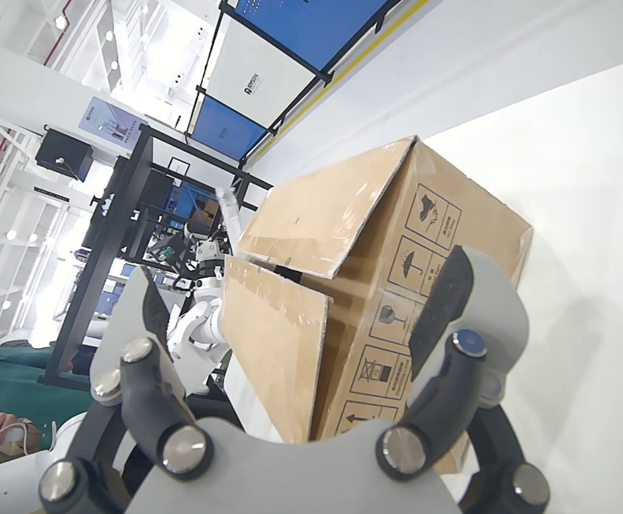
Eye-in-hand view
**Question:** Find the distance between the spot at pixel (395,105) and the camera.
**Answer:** Roughly 1.74 metres.

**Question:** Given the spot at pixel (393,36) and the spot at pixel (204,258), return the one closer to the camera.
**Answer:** It's the spot at pixel (204,258).

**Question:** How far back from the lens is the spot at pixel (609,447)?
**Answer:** Approximately 0.19 metres.

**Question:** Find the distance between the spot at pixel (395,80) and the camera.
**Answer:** Its depth is about 1.83 metres.

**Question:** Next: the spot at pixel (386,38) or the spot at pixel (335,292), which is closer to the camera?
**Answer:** The spot at pixel (335,292) is closer.

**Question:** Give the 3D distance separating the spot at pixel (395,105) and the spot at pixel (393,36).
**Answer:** My estimate is 0.78 metres.

